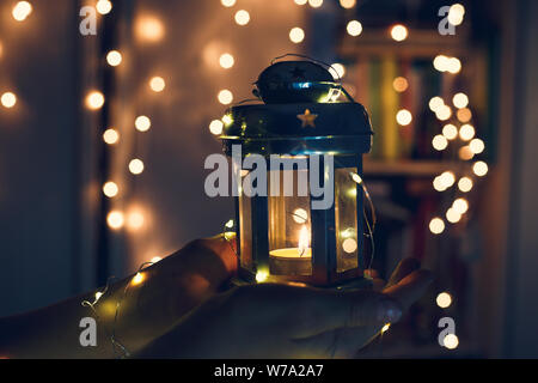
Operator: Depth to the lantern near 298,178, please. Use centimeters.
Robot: Roughly 49 centimeters
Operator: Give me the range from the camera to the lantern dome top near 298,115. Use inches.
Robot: Roughly 18 inches
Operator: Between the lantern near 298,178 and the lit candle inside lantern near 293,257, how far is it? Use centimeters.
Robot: Roughly 5 centimeters
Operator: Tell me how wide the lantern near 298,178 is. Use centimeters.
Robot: Roughly 7 centimeters
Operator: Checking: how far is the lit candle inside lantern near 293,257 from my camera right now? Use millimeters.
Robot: Roughly 484 millimeters
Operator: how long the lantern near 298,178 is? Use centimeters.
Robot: Roughly 13 centimeters
